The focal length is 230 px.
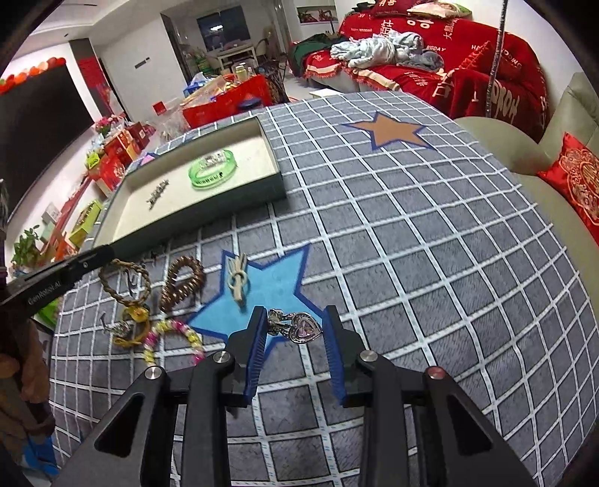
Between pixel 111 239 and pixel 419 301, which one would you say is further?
pixel 111 239

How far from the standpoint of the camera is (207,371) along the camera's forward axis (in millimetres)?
65

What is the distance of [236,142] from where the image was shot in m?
0.37

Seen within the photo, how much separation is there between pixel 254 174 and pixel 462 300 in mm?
282

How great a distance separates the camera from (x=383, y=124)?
33.3cm

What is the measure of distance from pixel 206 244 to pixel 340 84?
1880 millimetres

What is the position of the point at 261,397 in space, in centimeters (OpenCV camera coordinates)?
(-2.3, 10.3, 14.4)

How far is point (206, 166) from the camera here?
1.094 feet

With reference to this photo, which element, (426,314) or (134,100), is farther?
(134,100)

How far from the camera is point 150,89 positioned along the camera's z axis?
2.98 m

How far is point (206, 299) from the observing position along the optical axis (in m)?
0.20

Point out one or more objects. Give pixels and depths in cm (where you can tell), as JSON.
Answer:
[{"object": "twisted rope bracelet", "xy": [124, 279]}, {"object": "heart-shaped pendant", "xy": [305, 326], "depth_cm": 12.7}]

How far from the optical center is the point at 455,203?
0.21 m

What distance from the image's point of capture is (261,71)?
0.75 metres

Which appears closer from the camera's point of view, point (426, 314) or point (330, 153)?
point (426, 314)

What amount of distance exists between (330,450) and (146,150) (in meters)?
3.02

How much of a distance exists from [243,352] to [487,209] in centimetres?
28.9

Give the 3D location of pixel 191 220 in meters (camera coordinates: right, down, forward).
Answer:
(-0.117, -0.041, 0.245)
